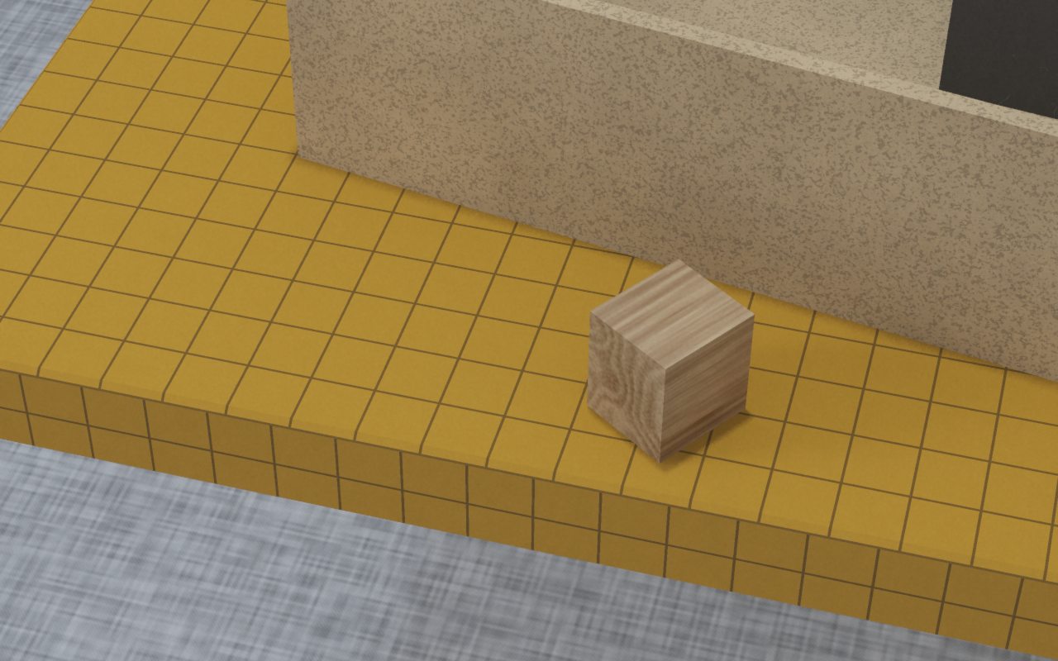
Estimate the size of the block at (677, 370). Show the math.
Real size ≈ 4.2 cm
Edges: (626, 290), (714, 427)
Size in the image = √((714 - 626)² + (427 - 290)²) = 163 px
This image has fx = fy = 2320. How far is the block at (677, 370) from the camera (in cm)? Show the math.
Depth = focal length · real size / size in the image = 2320 · 4.2 / 163 = 59.8 cm
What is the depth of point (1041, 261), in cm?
56.8
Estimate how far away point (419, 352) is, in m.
0.60
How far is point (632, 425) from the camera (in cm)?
57.0
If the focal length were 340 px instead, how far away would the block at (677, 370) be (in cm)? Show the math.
Depth = focal length · real size / size in the image = 340 · 4.2 / 163 = 8.8 cm
